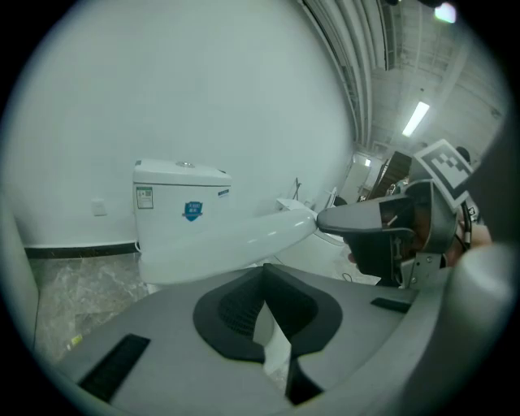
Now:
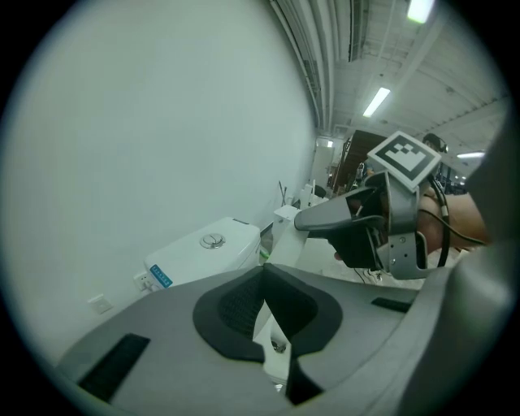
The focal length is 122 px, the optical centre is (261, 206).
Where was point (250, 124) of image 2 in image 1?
[269, 113]
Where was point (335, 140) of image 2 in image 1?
[373, 159]
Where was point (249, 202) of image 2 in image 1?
[256, 185]
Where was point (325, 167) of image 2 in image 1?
[357, 186]
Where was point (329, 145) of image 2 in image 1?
[366, 164]
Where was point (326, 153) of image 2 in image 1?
[361, 172]
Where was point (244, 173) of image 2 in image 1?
[255, 155]
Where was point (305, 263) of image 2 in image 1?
[295, 262]
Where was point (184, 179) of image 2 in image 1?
[196, 140]
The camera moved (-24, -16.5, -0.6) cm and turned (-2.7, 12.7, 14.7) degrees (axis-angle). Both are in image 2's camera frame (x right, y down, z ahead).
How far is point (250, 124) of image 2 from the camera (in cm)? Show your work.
Same point in image 1: (269, 113)
Lens distortion: too large to triangulate
Estimated depth ≈ 79.2 cm
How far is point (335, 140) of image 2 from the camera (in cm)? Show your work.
Same point in image 1: (373, 159)
Lens distortion: too large to triangulate
Estimated depth ≈ 416.1 cm
